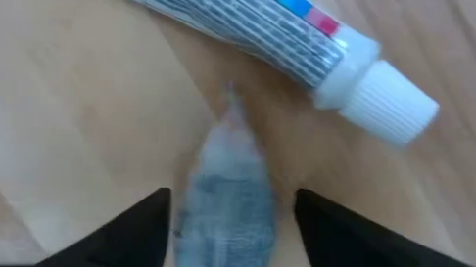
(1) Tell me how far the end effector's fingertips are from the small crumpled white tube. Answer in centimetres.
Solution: Something like 1.5 centimeters.
